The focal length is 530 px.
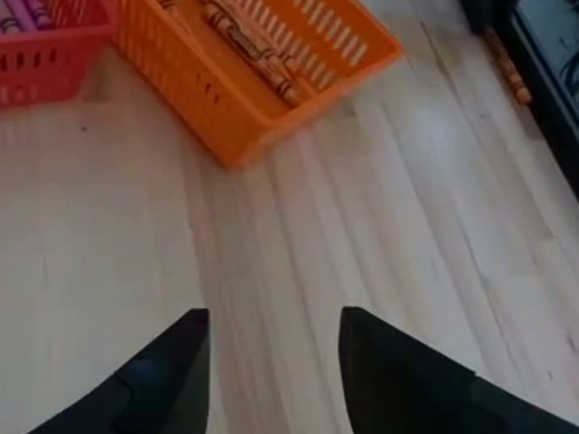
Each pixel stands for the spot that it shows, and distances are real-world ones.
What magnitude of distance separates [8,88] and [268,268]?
0.147 m

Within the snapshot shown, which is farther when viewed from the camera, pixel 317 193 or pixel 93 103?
pixel 317 193

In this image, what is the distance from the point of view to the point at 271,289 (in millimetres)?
254

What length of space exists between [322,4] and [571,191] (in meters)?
0.217

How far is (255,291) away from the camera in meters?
0.250

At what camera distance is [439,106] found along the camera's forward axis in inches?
14.72

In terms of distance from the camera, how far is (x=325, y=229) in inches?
11.20

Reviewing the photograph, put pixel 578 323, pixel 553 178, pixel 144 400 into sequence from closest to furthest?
pixel 144 400, pixel 578 323, pixel 553 178

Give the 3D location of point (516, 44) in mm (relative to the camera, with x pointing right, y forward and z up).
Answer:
(169, 422, 129)

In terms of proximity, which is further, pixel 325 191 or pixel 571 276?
pixel 571 276

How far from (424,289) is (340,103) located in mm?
126

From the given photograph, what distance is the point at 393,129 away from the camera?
0.345 m

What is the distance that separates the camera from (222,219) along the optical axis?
262mm

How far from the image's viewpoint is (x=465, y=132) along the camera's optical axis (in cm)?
37.1

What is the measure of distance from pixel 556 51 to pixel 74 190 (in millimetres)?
2332

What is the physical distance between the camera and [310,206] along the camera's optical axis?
0.289 m

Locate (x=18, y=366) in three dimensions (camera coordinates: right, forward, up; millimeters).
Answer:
(-106, 192, -58)

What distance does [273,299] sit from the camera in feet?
0.826

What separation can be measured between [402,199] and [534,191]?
0.358 ft

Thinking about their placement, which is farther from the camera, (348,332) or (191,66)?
(191,66)

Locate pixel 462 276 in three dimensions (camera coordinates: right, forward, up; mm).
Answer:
(96, 307, -34)

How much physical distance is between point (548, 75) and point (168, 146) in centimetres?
29.1

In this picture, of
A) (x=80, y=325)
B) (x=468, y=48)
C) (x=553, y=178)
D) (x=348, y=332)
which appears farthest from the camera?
(x=468, y=48)
